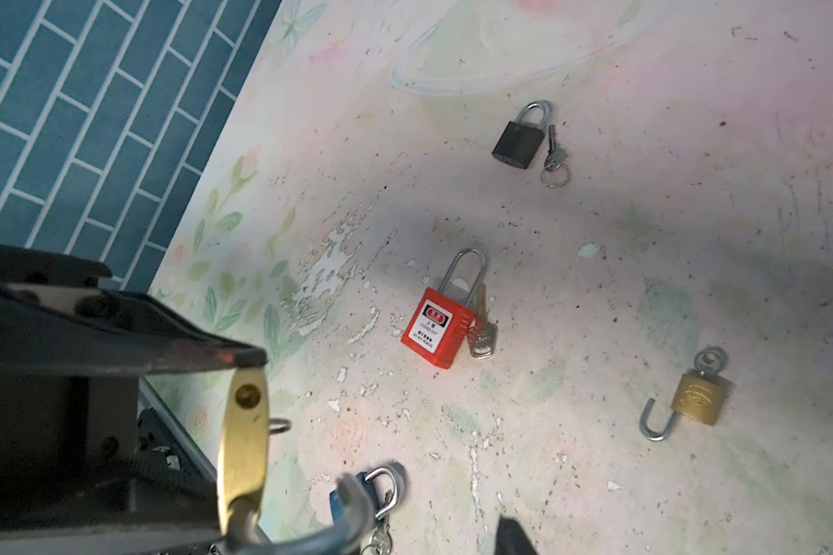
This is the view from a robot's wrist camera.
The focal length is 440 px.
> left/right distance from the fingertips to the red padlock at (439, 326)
right: 1.6 centimeters
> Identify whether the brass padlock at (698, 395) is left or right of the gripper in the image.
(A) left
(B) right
(B)
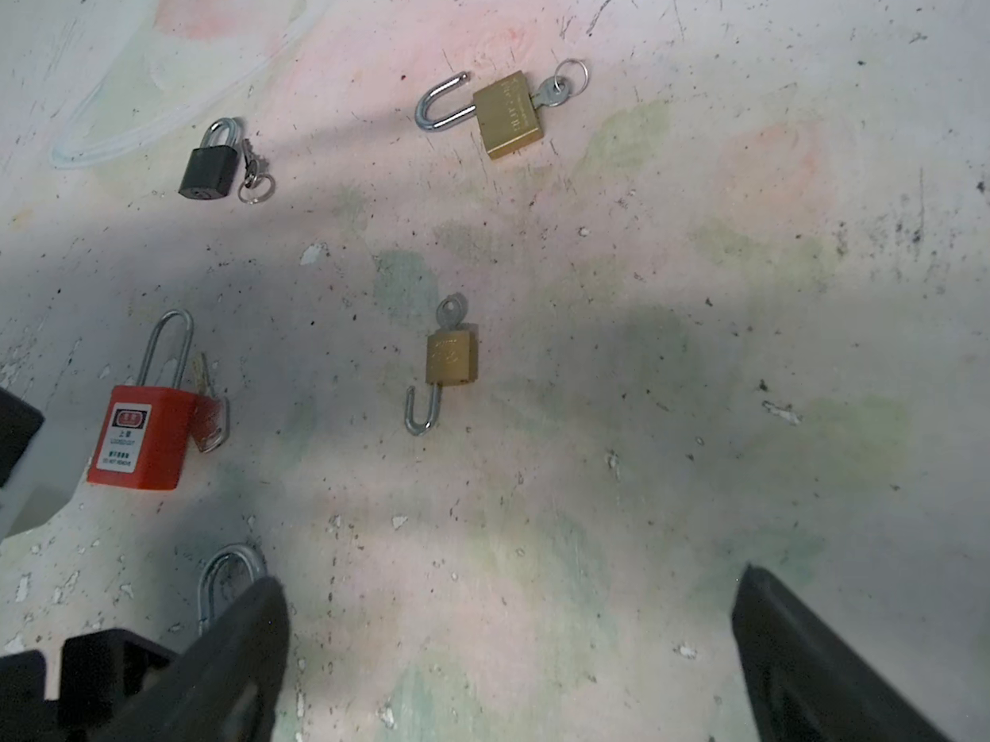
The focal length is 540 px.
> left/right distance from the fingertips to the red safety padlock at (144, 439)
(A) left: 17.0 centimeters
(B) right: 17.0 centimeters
(A)
